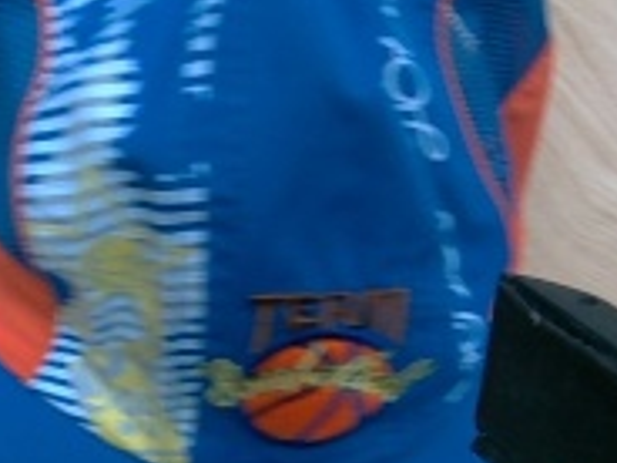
- Estimate the camera's range to point (534, 407). Roughly is fine. Use a full sentence.
- Relative to the camera, point (534, 407) sits at a depth of 9 cm.
- How far from point (514, 447) is point (256, 296)? Roughly is fine. Use a full sentence.
- Point (514, 447) lies at a distance from point (256, 296) of about 5 cm.
- Which sits in front relative to the camera, point (102, 370) or point (568, 159)? Use a full sentence.
- Of point (102, 370) and point (568, 159), the lower depth value goes to point (102, 370).
- From the camera, how far is point (75, 166)? Roughly is fine. Use a full sentence.
- Point (75, 166) is at a depth of 13 cm.
